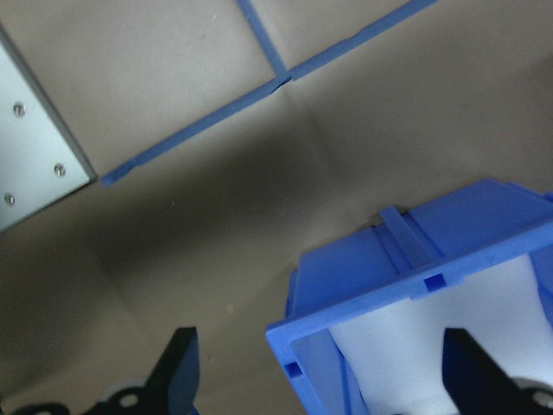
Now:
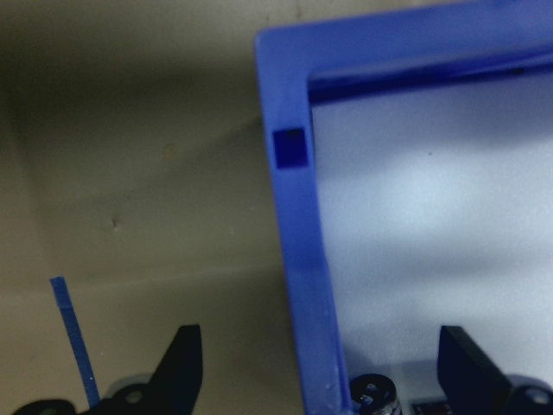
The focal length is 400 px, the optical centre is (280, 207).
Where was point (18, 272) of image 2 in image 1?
hidden
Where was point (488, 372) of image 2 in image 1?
on the gripper
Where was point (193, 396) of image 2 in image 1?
on the gripper
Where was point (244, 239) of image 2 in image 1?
hidden
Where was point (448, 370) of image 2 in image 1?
on the gripper
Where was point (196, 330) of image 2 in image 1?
on the gripper
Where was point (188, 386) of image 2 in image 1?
on the gripper
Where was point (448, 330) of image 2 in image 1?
on the gripper
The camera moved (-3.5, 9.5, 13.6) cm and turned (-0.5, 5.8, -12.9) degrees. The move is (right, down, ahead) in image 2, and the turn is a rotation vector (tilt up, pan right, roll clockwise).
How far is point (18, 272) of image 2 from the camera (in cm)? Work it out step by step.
In image 1: hidden, so can't triangulate
Depth by eye ≈ 24.1 cm
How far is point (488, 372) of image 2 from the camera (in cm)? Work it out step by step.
In image 1: it moves with the camera, so can't triangulate
Depth by eye ≈ 10.9 cm
